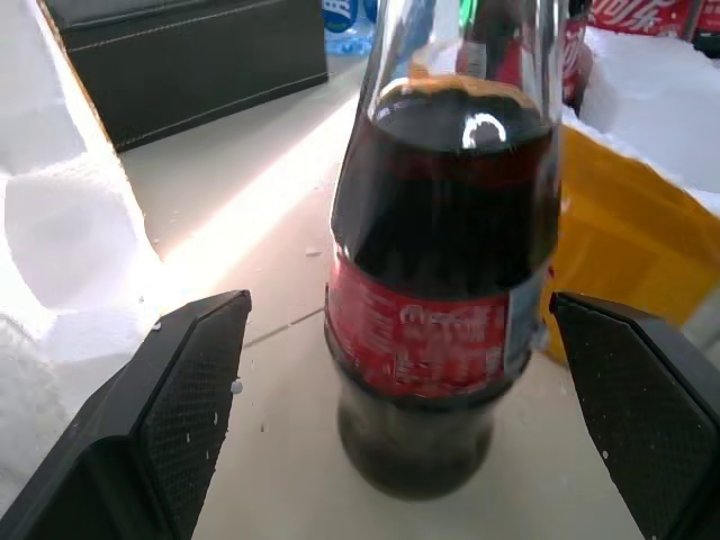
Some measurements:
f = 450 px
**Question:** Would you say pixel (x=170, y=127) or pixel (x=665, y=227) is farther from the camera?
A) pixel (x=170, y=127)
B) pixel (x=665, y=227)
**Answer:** A)

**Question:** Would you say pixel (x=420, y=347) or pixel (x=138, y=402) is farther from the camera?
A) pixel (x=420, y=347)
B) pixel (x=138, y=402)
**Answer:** A)

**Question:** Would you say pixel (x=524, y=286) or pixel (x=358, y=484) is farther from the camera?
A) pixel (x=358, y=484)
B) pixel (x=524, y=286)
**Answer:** A)

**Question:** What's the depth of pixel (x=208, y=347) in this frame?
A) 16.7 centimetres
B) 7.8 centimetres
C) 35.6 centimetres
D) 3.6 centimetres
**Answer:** B)

